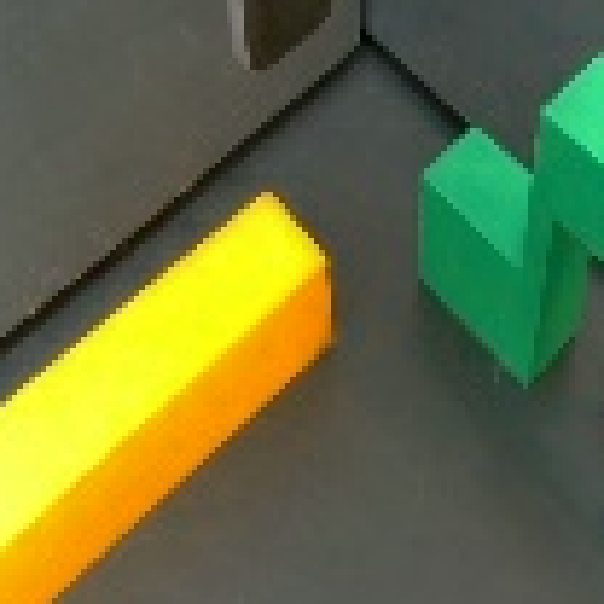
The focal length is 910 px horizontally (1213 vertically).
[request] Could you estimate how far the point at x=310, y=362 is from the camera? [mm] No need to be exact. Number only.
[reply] 358
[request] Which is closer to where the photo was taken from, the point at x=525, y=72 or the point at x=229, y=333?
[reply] point at x=229, y=333
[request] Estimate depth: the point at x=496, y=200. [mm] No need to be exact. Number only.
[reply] 332
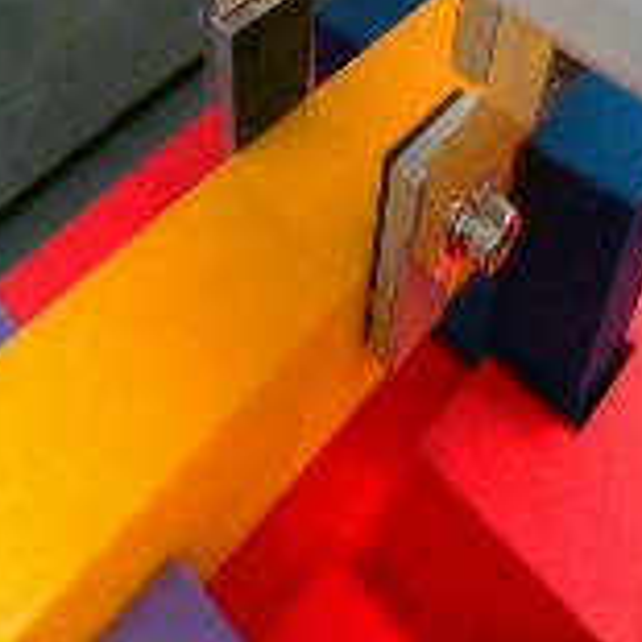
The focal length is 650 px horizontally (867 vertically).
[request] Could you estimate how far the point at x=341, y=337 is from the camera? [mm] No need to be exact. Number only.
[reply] 128
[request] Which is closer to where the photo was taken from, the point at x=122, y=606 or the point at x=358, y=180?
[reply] point at x=122, y=606
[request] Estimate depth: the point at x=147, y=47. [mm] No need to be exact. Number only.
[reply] 349
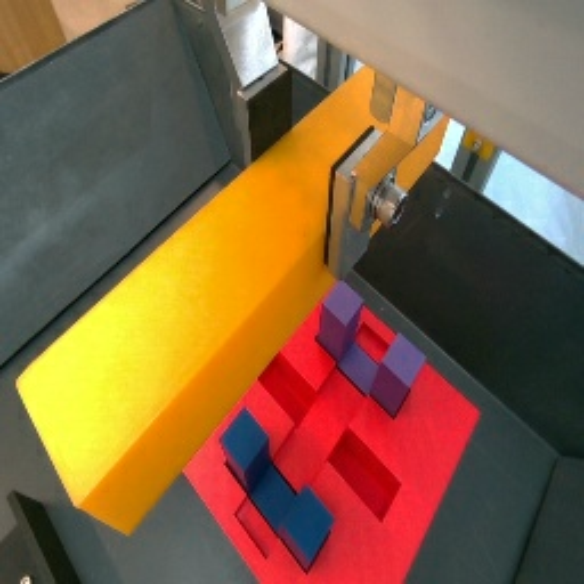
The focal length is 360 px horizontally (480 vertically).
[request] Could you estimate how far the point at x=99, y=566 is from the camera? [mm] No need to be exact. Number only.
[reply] 347
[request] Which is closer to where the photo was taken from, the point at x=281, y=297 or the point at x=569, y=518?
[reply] point at x=281, y=297
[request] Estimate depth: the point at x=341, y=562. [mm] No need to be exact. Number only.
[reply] 302
